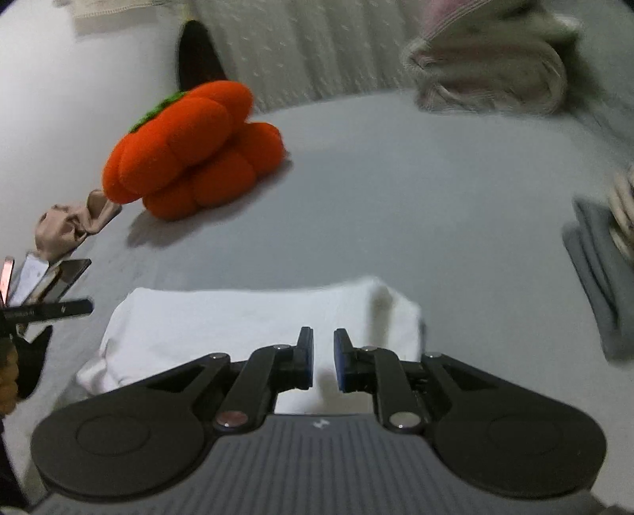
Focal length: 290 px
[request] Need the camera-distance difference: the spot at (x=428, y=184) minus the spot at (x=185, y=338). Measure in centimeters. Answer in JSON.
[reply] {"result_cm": 10.8}
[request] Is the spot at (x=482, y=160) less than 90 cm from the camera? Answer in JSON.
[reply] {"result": true}
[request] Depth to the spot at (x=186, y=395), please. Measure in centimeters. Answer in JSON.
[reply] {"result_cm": 6.1}
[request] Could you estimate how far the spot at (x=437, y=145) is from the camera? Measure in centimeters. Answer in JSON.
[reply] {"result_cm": 45.9}
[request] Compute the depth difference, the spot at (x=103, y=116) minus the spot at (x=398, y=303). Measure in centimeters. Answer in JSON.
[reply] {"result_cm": 115.2}
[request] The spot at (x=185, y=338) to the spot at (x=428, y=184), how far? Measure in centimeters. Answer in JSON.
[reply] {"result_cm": 35.1}
